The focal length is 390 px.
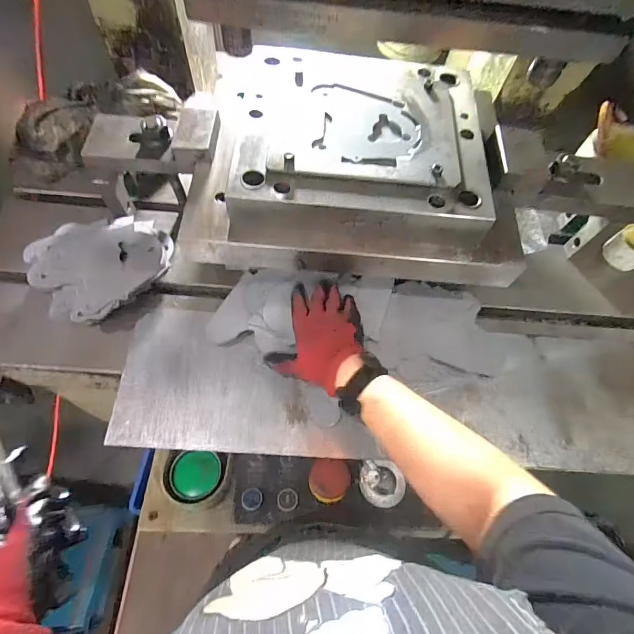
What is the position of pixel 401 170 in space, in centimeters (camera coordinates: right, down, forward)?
(10.4, -18.0, 48.1)

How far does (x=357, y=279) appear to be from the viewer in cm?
59.9

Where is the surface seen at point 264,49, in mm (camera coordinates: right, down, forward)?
(-77, -396, 579)

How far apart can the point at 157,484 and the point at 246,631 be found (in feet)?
1.274

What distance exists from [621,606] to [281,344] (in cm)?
40.8

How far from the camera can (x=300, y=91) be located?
0.529 meters

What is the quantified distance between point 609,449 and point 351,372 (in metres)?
0.420

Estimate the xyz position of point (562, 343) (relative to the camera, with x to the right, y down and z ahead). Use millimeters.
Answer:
(387, 42, 617)

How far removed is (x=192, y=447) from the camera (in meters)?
0.521

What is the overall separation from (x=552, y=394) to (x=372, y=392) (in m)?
0.347

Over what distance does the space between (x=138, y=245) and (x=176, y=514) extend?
0.386 metres

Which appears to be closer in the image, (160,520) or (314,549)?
(314,549)

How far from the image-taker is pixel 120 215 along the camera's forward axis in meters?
0.634

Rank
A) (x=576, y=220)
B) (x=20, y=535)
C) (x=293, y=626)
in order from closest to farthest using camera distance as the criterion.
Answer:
1. (x=293, y=626)
2. (x=20, y=535)
3. (x=576, y=220)

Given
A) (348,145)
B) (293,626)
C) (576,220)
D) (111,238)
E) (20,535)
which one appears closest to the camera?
(293,626)

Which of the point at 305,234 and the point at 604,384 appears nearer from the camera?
the point at 305,234

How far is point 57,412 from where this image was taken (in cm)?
86.6

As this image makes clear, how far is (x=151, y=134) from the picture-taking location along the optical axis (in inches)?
21.11

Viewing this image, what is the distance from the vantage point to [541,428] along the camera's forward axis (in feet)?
1.831

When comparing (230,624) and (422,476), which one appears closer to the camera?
(230,624)

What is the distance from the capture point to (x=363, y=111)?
52.2cm

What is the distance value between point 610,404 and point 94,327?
777 millimetres

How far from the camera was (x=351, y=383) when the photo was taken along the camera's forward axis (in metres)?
0.420
